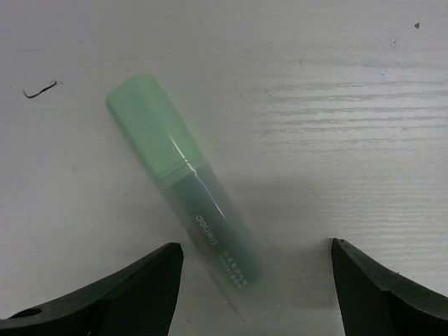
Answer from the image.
After a 3 centimeters push forward along its pointing axis, is the end effector still shy of the tiny dark curl seen at (43, 90)? Format: JSON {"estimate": true}
How far must the end effector move forward until its tips are level with the teal-green bar seen at (191, 194) in centimetres? Format: JSON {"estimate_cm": 1.9}
Camera view: the tiny dark curl seen at (43, 90) left or right of the gripper? Format: JSON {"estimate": "left"}
